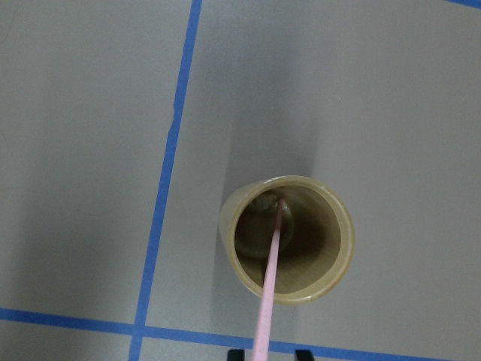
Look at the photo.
<question>Let me know whether the tan cup exceeds 200 mm in width. Reply YES or NO.</question>
<answer>NO</answer>
<question>How much distance separates the camera from the pink chopstick? [mm] Roughly is fine.</question>
<answer>234 mm</answer>
<question>What's the range from the camera to the tan cup? [mm] Roughly is fine.</question>
<answer>225 mm</answer>
